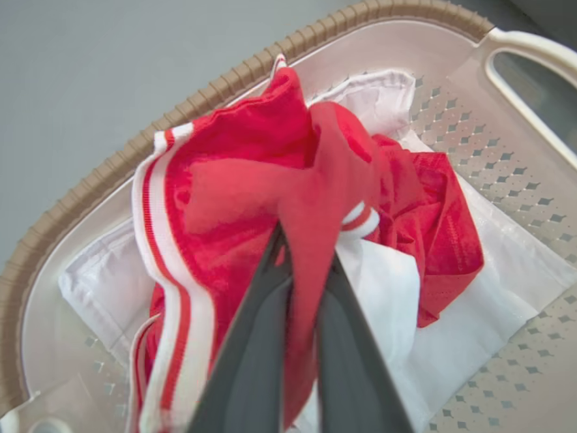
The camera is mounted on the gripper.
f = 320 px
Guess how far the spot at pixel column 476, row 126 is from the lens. 20.6 cm
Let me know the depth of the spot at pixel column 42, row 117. 29.3 cm
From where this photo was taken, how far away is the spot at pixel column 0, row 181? 28.0 cm
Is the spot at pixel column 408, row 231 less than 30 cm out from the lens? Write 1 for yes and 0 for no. 1
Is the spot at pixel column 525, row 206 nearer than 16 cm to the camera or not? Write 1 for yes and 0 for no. 0
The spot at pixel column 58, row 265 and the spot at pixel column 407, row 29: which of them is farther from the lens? the spot at pixel column 407, row 29
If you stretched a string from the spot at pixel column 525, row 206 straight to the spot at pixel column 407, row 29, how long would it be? 14.1 cm
